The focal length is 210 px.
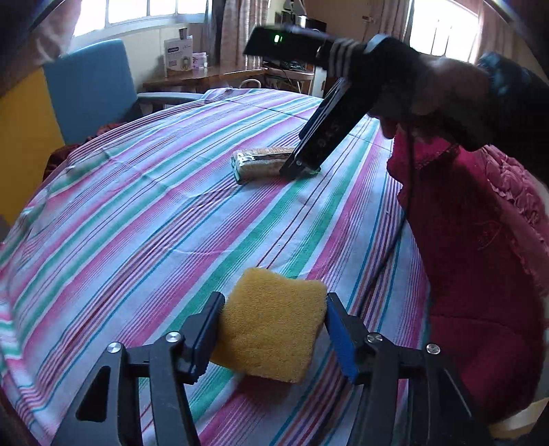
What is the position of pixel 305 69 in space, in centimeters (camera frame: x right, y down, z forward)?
(30.1, -158.6, 146.3)

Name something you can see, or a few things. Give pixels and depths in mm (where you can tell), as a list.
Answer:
- dark red cloth [480, 257]
- black cable [401, 223]
- striped tablecloth [137, 223]: 189 mm
- wooden desk [206, 74]
- yellow sponge [271, 329]: 103 mm

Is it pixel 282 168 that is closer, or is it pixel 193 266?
pixel 193 266

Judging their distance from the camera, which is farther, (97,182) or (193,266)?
(97,182)

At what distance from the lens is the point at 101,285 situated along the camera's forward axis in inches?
5.48

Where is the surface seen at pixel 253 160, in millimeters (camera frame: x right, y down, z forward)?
(-24, -96, 239)

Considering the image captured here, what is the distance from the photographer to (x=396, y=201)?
9.49 inches

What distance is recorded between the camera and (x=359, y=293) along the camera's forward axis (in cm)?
15.7

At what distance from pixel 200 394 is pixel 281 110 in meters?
0.521

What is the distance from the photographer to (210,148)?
291 mm

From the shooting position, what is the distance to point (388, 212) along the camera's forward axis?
8.85 inches

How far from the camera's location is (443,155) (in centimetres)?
13.4

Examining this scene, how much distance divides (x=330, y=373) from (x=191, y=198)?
8.27 inches

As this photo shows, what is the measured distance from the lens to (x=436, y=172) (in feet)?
0.486

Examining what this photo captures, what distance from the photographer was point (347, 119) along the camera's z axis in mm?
119

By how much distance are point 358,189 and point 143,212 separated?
25.8cm

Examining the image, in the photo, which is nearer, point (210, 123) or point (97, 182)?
point (97, 182)

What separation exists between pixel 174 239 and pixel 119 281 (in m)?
0.066
